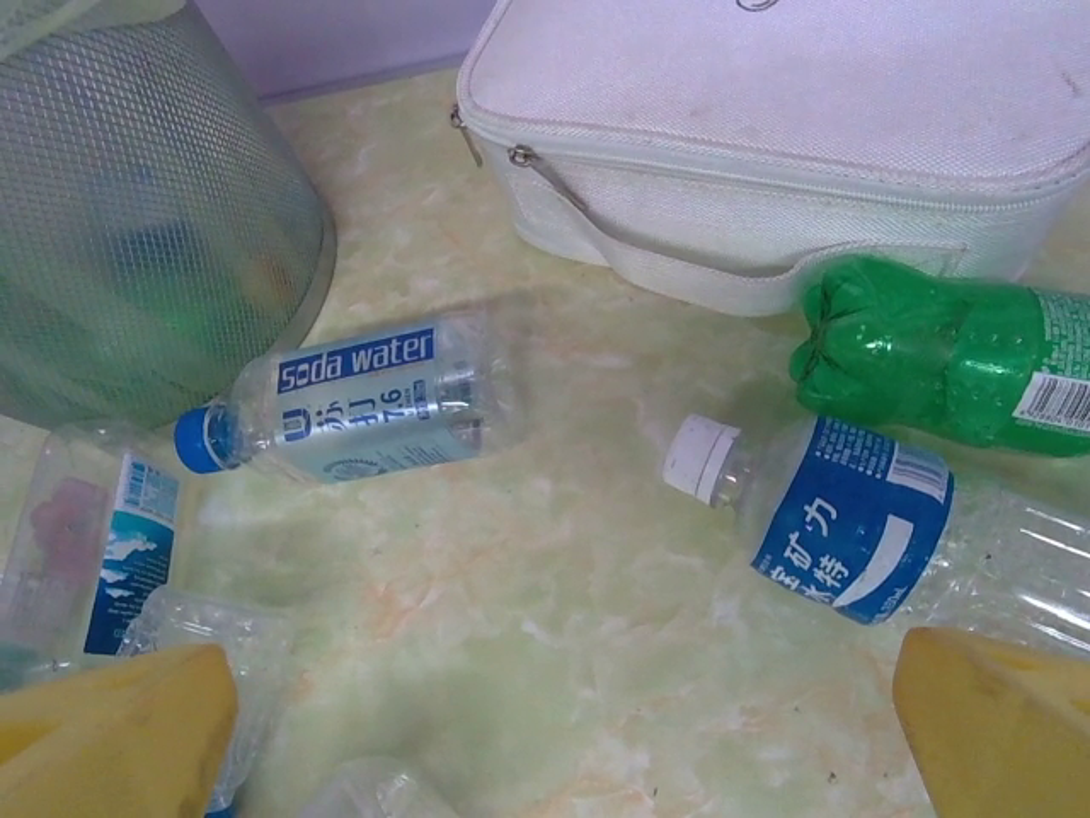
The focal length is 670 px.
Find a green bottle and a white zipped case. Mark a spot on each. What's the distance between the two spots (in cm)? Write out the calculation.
Green bottle: pixel (956, 360), depth ≈ 22.4 cm
White zipped case: pixel (767, 120), depth ≈ 24.4 cm
Offset across the image ≈ 10.7 cm
Depth offset = 24.4 − 22.4 = 2.0 cm
Total distance = √(offset across the image² + depth offset²) = √(10.7² + 2.0²) = 10.9 cm
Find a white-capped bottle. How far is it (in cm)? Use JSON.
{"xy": [850, 520], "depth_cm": 20.9}
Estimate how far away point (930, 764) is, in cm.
8.5
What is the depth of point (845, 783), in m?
0.23
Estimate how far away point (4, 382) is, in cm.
29.6
